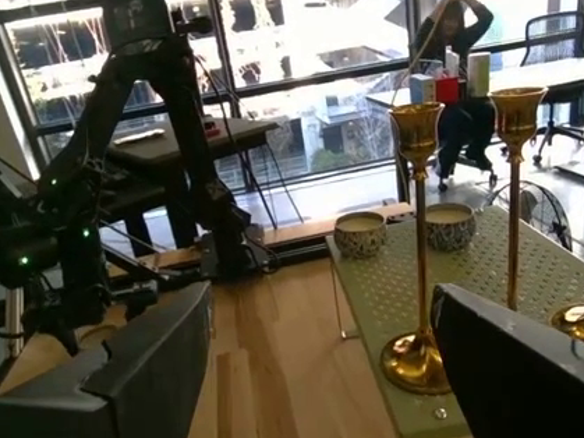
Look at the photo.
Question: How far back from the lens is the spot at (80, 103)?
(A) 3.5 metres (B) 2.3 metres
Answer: (A)

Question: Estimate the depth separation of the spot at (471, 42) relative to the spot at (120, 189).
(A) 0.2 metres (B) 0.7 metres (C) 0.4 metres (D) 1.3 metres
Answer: (D)

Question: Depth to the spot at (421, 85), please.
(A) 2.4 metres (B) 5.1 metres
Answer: (A)

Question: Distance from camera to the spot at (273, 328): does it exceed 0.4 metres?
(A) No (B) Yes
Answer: (B)

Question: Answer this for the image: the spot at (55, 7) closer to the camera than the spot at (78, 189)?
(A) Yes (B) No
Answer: (B)

